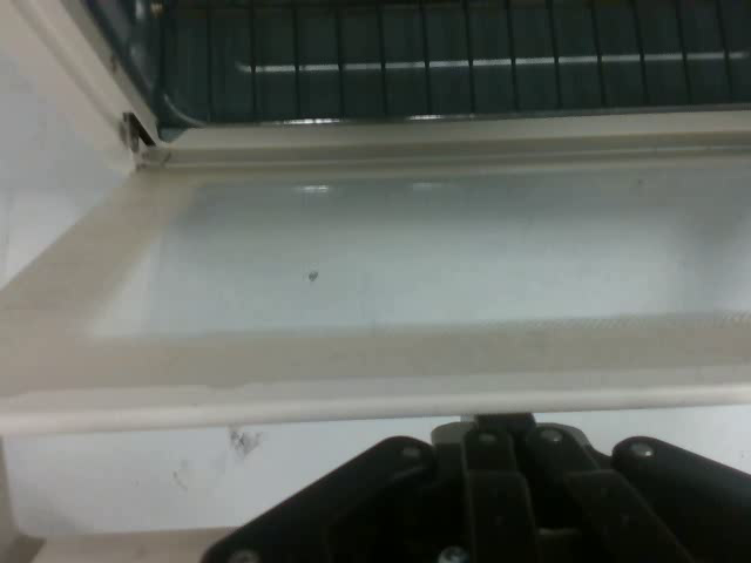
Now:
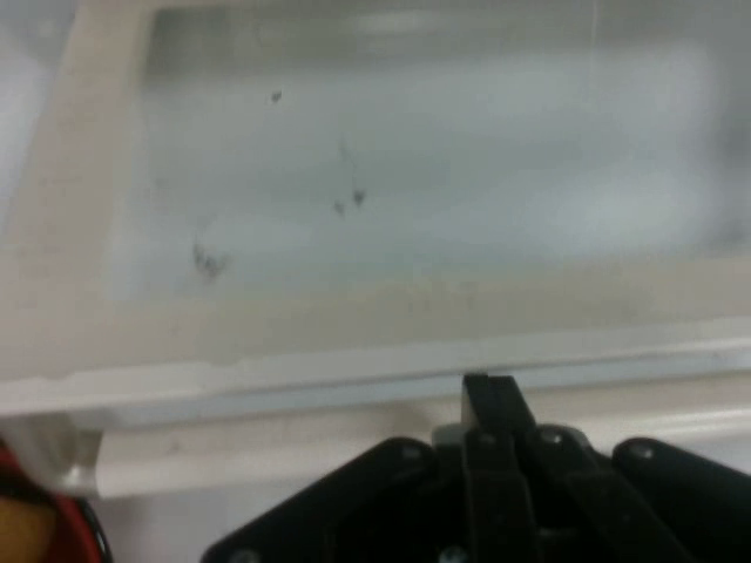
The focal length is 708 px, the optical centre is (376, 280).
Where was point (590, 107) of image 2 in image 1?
[607, 300]
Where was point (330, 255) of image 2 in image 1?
[357, 434]
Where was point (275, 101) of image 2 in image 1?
[311, 279]
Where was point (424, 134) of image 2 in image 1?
[450, 319]
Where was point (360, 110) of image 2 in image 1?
[392, 293]
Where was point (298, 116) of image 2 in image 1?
[333, 297]
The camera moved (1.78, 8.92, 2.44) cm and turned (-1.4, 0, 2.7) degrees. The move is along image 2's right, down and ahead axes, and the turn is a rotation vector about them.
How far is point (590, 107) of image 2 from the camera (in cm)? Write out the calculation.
Same point in image 1: (607, 300)
Lens distortion: small
Without the rotation = (607, 300) rotated by (1.4, 0, -2.7) degrees = (607, 272)
Shift in y = 272 − 107 = 165 px
Pixels from centre = 272 − 280 = -8 px
Depth = (focal length × move down − pixels from centre × move ahead) / shift = (708 × 8.92 − (-8) × 2.44) / 165 = (6315.36 − (-19.52)) / 165 = 6334.88 / 165 = 38.4 cm
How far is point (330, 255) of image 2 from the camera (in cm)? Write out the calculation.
Same point in image 1: (357, 434)
Lens distortion: small
Without the rotation = (357, 434) rotated by (1.4, 0, -2.7) degrees = (364, 417)
Shift in y = 417 − 255 = 162 px
Pixels from centre = 417 − 280 = 137 px
Depth = (focal length × move down − pixels from centre × move ahead) / shift = (708 × 8.92 − 137 × 2.44) / 162 = (6315.36 − 334.28) / 162 = 5981.08 / 162 = 36.9 cm
